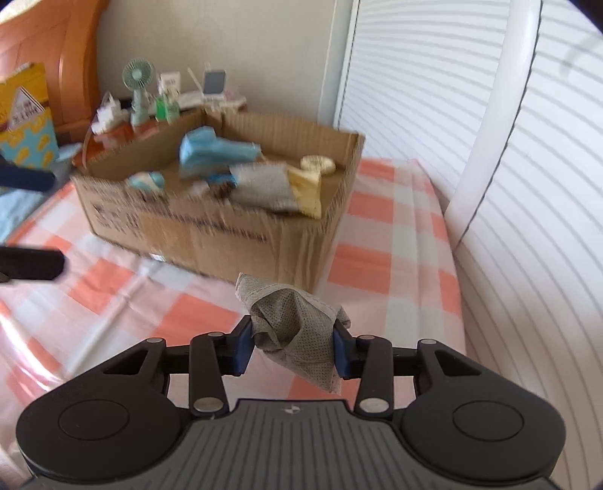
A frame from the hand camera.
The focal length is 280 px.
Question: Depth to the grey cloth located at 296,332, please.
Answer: 0.141 m.

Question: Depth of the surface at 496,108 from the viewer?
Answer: 0.229 m.

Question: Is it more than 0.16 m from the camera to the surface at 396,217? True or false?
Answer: True.

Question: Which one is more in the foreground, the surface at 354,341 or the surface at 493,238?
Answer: The surface at 354,341.

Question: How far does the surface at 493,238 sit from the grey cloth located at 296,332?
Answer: 0.274 m.

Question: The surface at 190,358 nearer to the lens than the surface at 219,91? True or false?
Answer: True.

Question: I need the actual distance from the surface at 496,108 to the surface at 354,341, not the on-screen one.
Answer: 0.318 m.

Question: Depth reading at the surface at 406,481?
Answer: 0.035 m.

